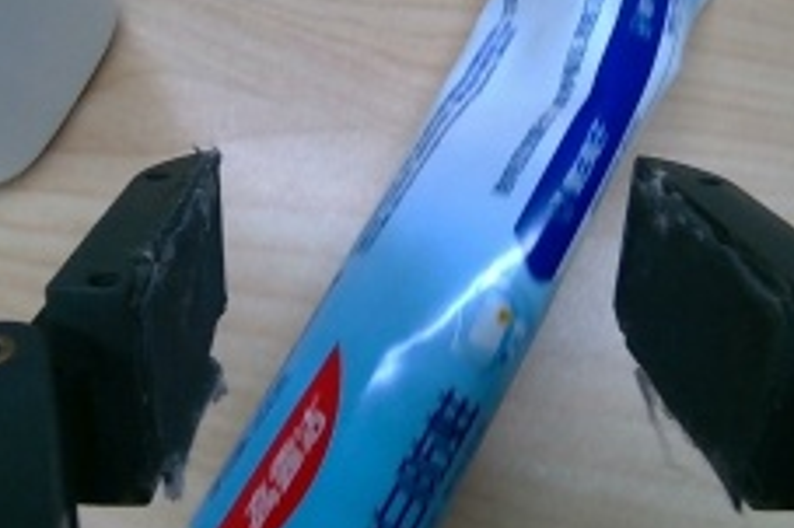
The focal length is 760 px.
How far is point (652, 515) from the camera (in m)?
0.147
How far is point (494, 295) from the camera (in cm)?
12.9
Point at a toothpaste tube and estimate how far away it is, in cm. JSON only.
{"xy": [316, 519], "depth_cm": 11.4}
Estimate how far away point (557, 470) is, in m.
0.151
